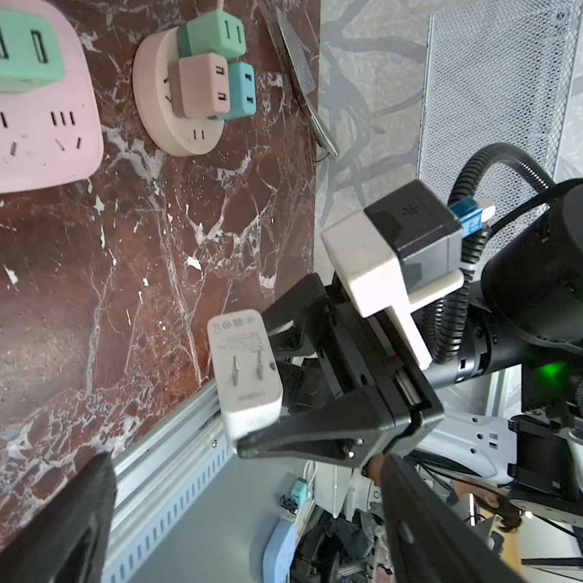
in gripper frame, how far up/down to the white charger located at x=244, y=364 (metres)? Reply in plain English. For the arm to point straight at the white charger located at x=244, y=364, its up/down shift in the gripper's frame is 0.025 metres down.
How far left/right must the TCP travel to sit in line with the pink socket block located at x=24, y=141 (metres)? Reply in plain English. Taken left-right from the claw, the pink socket block located at x=24, y=141 is located 0.131 metres left.
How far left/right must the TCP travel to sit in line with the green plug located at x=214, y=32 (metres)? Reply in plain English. Taken left-right from the claw, the green plug located at x=214, y=32 is located 0.026 metres left.
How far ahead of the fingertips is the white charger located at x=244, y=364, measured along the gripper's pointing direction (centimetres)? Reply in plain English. The along-axis distance from the fingertips to the white charger located at x=244, y=364 works out to 7.5 centimetres.
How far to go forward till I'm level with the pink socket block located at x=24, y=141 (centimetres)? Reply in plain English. Counting only the direction the gripper points, the pink socket block located at x=24, y=141 is ahead of the jaw tips by 15.3 centimetres.
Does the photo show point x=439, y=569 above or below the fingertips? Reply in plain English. Point x=439, y=569 appears below the fingertips in the photo.
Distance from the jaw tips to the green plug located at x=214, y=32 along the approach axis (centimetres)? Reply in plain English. Moving straight along its axis, the tool tip reaches the level of the green plug located at x=214, y=32 after 26.9 centimetres.
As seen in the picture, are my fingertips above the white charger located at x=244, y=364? No.
